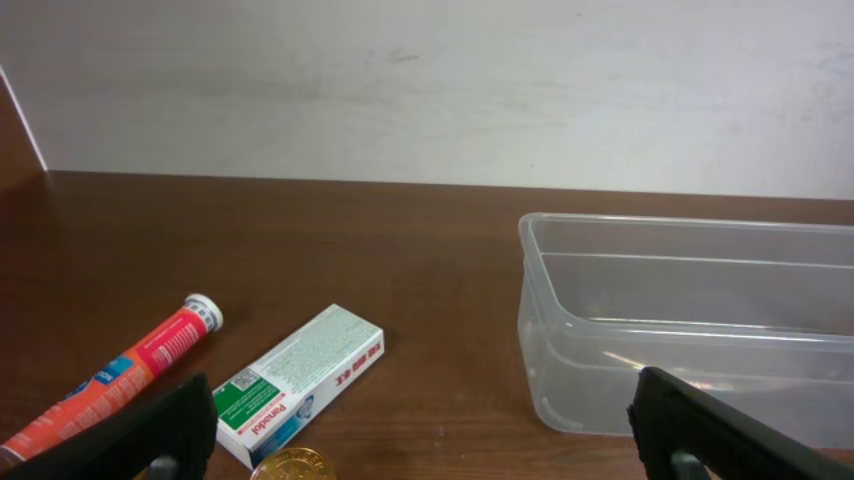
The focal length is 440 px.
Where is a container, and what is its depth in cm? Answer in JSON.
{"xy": [710, 299], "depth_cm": 36.5}
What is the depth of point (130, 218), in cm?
52.3
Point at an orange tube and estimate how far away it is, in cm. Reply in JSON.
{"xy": [108, 391], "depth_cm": 27.1}
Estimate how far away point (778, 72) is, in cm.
55.2
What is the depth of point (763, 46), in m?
0.537
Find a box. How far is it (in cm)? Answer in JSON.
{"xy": [271, 399], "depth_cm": 26.6}
